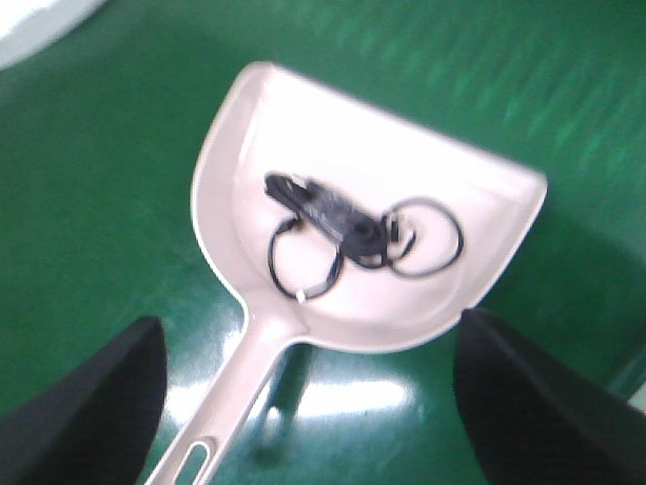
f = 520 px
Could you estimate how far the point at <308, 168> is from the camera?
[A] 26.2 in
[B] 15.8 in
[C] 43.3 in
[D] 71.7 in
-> [B]
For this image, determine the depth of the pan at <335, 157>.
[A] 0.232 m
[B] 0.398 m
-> [B]
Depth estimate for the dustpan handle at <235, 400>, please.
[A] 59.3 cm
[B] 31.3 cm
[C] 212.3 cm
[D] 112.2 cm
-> [B]
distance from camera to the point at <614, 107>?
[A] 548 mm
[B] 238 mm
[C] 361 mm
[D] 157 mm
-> [C]
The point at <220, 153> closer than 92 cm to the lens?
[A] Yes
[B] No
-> [A]
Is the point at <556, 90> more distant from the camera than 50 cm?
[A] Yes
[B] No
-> [B]
